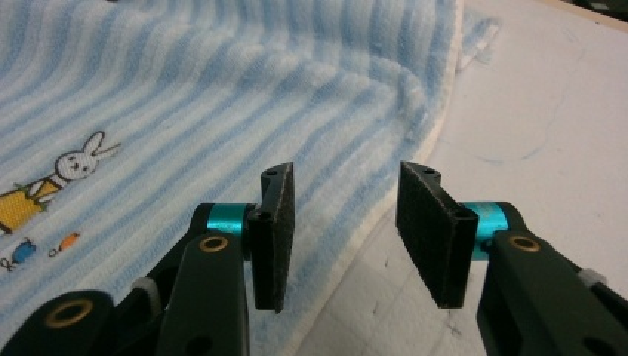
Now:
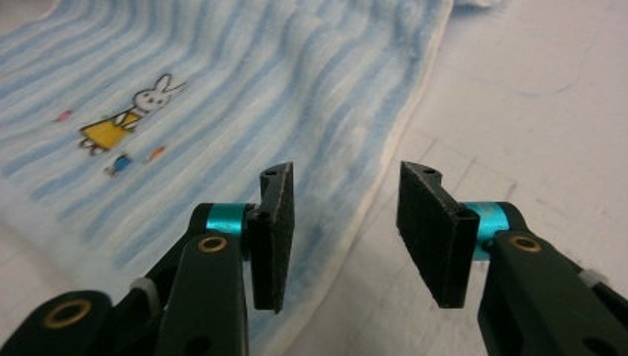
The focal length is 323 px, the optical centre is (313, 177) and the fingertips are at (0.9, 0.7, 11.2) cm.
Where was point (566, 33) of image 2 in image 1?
[535, 86]
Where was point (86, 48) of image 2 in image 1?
[10, 94]
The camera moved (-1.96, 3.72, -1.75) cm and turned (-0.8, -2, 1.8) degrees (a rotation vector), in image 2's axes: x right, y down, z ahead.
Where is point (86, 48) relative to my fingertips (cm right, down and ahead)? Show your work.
Same point in image 1: (10, 94)
Lens distortion: small
With the camera's turn undone = (10, 94) rotated by (0.8, 2, -1.8) degrees = (27, 101)
Parallax in x = 27 − 86 = -59 px
Pixels from centre = 27 − 313 = -286 px
Depth = (focal length × move right − pixels from centre × move ahead) ÷ parallax = (323 × (-1.96) − (-286) × (-1.75)) ÷ (-59) = (-633.08 − 500.5) ÷ (-59) = -1133.58 ÷ (-59) = 19.2 cm
Right of the camera ≈ -13.6 cm
Down from the camera ≈ -7.8 cm
From the fingertips = (right, down, depth) − fingertips = (-13.6, -7.8, 19.2) − (0.9, 0.7, 11.2) = (-14.5, -8.5, 8.0) cm
Would the fingertips close on that exact spot? no
